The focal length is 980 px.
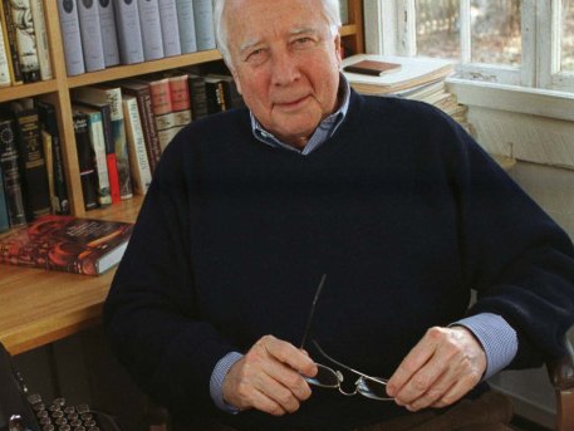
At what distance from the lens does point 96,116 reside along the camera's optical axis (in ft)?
7.39

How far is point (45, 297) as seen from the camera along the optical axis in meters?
1.84

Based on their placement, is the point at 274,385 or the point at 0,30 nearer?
the point at 274,385

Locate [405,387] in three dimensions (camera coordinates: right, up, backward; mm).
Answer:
(179, -262, -1499)

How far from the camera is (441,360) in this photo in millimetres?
1507

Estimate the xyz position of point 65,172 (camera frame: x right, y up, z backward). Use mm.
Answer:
(-513, 100, -2240)

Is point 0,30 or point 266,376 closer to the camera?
point 266,376

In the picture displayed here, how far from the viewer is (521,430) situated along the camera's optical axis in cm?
257

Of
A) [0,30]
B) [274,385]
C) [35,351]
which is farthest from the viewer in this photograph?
[35,351]

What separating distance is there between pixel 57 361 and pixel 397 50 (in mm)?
1236

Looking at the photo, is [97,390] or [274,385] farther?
[97,390]

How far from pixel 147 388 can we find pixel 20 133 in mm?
781

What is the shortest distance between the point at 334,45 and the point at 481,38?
0.82 metres

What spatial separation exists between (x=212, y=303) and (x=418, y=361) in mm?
417

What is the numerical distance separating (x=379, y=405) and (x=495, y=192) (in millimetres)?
429

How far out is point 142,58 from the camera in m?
2.33

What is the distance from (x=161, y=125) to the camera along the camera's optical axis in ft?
7.87

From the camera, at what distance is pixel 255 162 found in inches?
69.9

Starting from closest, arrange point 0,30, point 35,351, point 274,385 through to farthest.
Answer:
point 274,385, point 0,30, point 35,351

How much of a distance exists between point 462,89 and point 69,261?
1.07m

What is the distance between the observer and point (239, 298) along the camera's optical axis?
5.64ft

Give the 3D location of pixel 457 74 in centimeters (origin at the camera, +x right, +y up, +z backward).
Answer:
(43, 36, -255)

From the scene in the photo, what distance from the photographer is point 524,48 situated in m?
2.35
